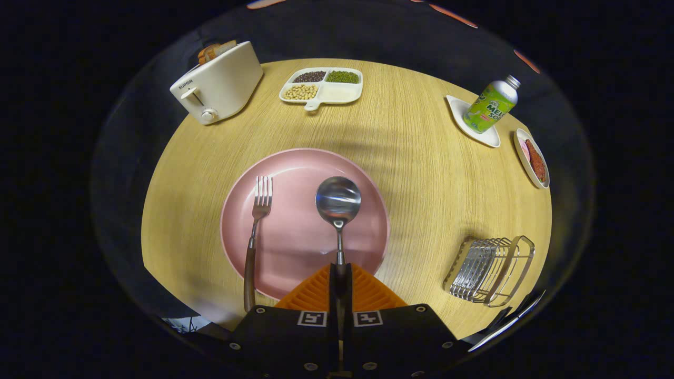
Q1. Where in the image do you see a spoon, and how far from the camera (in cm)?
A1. column 338, row 202, 15.1 centimetres

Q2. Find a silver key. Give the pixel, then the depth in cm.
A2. Can't see any silver key

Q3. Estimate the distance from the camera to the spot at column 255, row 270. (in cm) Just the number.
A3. 18.3

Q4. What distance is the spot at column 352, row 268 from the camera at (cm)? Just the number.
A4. 13.0

